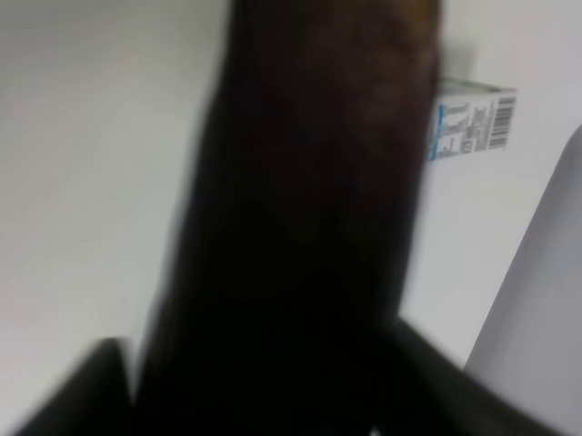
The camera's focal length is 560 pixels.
Q: How far is point (228,21) located from the white-and-blue carton @ (468,122), in m? Number only.
A: 0.149
Q: Next: depth of the white-and-blue carton @ (468,122) minus depth of point (228,21). Report lengths in m. Number only.
A: 0.047
Q: what depth is point (164,183) at
Report lengths in m. Number only.
A: 0.290
Q: Pick the nearer of point (159,163) and point (22,109).
A: point (22,109)
Q: how far away is point (131,131) from the camera in this shot
Report lengths in m. Number only.
A: 0.270
Q: Would you say point (207,128) sits under 0.4 meters away from the camera? Write 1 for yes and 0 for no.
A: 1
